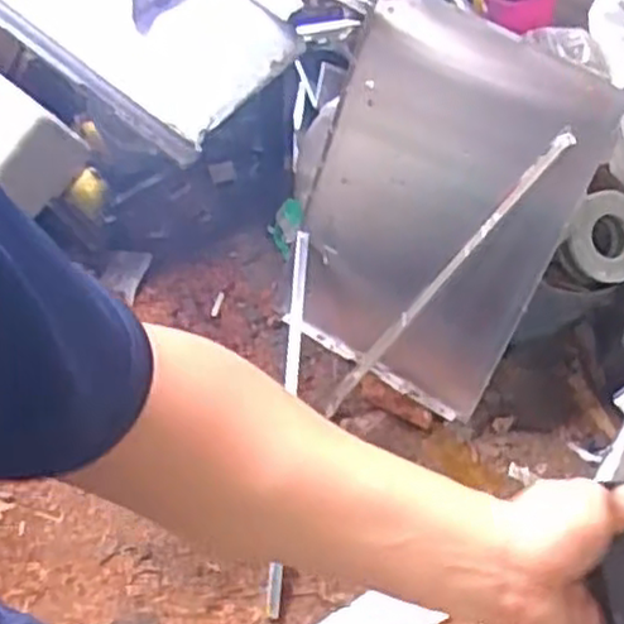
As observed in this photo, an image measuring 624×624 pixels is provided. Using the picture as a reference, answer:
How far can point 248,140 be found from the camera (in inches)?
43.86

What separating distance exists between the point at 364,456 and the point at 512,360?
0.651m

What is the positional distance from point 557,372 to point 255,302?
0.380 m

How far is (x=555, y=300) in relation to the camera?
982 millimetres

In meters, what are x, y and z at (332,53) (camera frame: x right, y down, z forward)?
(0.027, -0.334, 1.106)

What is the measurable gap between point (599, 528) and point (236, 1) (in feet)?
1.923

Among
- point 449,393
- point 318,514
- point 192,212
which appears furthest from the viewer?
point 192,212

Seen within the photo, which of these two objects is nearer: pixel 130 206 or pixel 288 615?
pixel 288 615

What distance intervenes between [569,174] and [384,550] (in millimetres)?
547

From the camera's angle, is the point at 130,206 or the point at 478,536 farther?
the point at 130,206

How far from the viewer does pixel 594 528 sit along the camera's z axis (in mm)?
449

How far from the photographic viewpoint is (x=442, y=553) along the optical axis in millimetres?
423

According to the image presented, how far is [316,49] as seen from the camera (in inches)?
43.33

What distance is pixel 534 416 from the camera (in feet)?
3.270

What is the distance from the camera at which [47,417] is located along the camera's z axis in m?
0.293

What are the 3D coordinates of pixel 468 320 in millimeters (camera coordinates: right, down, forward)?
(178, 9, 978)

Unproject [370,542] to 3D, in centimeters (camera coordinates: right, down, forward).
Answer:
(2.9, 11.1, 41.9)

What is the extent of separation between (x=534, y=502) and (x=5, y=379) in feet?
0.963

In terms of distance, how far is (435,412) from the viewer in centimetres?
99.1

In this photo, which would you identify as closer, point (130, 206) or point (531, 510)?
point (531, 510)

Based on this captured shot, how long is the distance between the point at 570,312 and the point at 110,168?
59.2 centimetres

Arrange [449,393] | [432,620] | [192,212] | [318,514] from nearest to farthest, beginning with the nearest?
1. [318,514]
2. [432,620]
3. [449,393]
4. [192,212]

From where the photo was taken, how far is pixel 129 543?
0.932 metres
